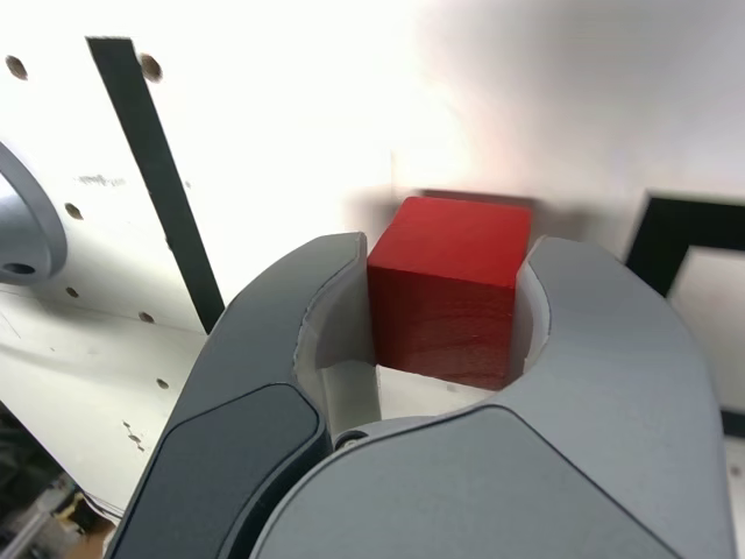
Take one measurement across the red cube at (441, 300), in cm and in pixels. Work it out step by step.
Actual size: about 5.3 cm
Opposite edges: (432, 376), (454, 201)
Size in the image = sqrt((454 - 432)^2 + (376 - 201)^2) = 176 px
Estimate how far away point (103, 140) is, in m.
0.188
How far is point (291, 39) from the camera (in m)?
0.140
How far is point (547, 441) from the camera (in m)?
0.058
